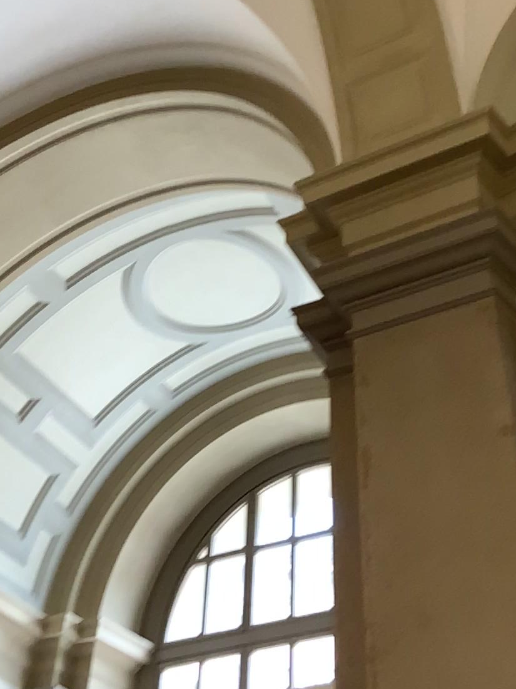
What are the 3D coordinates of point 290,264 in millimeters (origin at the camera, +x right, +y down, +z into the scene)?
(148, -364, 4506)

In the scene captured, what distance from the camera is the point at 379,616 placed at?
2.97 m

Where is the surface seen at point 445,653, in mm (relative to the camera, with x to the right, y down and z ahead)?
(521, 855, 2797)

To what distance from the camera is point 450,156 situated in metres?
3.89

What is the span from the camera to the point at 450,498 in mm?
3070

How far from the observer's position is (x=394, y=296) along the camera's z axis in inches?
144

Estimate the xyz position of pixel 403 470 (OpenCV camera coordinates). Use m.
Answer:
(0.47, 0.40, 3.22)

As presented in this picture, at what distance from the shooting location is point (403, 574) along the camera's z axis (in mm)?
3006

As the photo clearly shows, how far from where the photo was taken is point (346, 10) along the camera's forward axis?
4.47 metres

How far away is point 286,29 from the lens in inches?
184

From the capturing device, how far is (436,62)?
420cm

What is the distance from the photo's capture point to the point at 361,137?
4.34 meters
